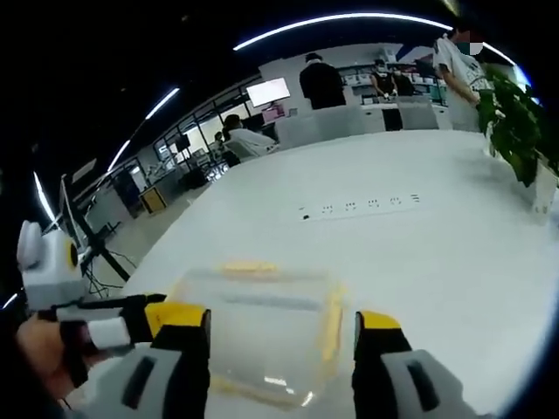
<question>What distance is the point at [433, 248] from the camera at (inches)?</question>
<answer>Estimated at 7.1 in.</answer>
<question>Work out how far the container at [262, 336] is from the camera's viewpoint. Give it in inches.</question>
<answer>The container at [262, 336] sits about 7.1 in away.</answer>
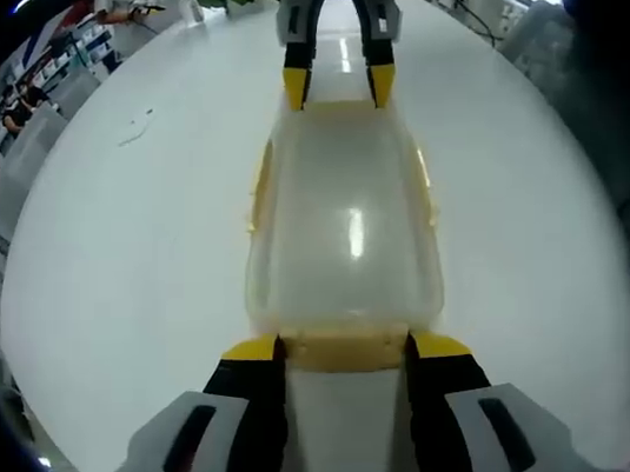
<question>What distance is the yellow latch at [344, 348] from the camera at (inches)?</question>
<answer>Estimated at 4.4 in.</answer>
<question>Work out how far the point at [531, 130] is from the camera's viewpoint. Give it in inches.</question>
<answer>The point at [531, 130] sits about 7.1 in away.</answer>
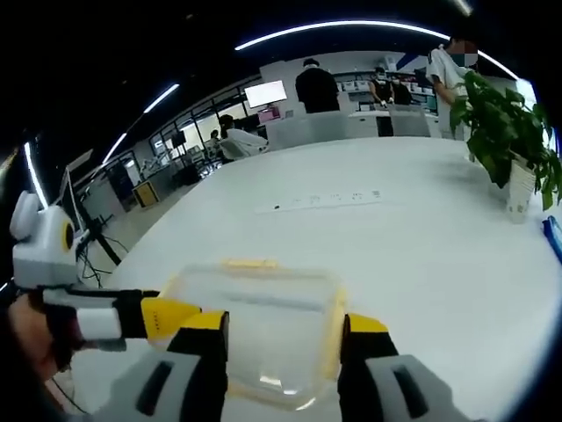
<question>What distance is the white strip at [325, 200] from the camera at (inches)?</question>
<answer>Estimated at 14.6 in.</answer>
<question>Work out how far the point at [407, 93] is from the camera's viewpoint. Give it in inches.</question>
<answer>The point at [407, 93] sits about 87.9 in away.</answer>
